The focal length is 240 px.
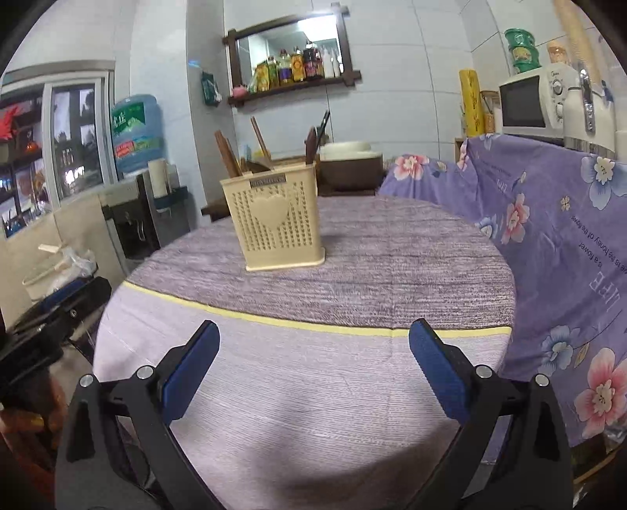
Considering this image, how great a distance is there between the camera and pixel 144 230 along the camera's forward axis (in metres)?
0.923

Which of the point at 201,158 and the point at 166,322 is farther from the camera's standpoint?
the point at 201,158

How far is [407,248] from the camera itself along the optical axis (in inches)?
15.12

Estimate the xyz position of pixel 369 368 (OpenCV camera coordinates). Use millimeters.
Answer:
(49, 102, 192)

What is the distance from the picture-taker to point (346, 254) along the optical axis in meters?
0.399

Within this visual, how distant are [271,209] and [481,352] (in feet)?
1.045

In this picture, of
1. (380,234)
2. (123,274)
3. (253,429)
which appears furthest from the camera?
(123,274)

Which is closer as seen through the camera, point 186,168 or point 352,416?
point 352,416

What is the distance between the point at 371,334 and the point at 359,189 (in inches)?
28.30

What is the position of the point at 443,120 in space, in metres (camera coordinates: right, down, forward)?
(0.702, -0.724, 1.033)

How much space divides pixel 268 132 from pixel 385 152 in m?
0.678

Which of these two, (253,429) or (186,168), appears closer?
(253,429)

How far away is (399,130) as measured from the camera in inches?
44.30

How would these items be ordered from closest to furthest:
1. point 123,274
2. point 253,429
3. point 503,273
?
point 253,429 → point 503,273 → point 123,274

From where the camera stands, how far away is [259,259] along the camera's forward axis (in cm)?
38.5

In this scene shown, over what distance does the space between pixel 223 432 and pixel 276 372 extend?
0.077 metres

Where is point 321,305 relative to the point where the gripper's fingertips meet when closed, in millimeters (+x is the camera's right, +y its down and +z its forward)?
(8, 27, 158)

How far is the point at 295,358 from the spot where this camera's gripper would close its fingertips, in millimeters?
109

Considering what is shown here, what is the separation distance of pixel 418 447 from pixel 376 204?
23.80 inches

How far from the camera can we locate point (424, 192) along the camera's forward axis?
76.2 cm

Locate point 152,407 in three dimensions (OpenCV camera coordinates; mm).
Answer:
(-47, 45, 48)

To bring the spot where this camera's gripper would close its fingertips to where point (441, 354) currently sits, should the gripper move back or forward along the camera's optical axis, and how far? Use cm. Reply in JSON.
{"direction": "back", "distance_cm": 5.0}

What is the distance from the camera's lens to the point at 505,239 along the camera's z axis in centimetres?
56.6

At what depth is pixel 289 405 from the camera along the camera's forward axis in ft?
0.549

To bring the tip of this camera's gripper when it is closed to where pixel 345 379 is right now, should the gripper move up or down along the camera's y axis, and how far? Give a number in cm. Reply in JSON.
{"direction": "down", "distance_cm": 7.2}

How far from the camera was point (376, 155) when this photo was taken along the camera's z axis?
806 millimetres

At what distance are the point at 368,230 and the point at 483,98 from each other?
1.025m
